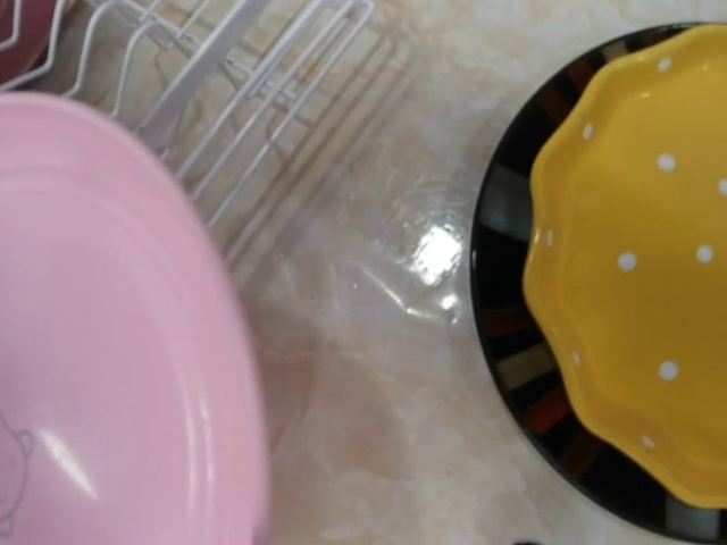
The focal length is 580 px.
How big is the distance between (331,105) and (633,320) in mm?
174

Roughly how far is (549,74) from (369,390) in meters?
0.172

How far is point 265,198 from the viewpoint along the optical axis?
0.926 ft

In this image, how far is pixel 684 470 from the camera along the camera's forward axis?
19.2 cm

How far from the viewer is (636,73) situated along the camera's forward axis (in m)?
0.218

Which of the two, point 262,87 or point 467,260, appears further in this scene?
point 262,87

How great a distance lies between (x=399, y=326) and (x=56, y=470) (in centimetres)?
15.7

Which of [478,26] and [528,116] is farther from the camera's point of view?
[478,26]

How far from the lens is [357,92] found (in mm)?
282

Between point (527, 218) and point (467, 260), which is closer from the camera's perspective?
point (527, 218)

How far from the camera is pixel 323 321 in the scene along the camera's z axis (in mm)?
265

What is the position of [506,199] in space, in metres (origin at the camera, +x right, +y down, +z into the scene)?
(0.061, -0.030, 0.232)

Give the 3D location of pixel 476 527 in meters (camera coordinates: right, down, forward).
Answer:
(0.051, 0.110, 0.236)

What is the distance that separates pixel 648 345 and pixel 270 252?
0.565 feet

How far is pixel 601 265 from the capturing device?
219mm

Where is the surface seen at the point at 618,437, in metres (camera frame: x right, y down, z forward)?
(0.094, 0.060, 0.194)

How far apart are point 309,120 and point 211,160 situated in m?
0.055

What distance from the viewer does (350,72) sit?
11.22 inches

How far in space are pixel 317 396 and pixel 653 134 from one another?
7.30 inches

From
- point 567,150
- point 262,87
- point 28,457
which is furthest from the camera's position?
point 262,87

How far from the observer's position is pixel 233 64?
0.300m

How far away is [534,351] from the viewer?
0.223 meters

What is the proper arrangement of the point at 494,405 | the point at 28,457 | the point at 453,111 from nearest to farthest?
the point at 28,457 < the point at 494,405 < the point at 453,111
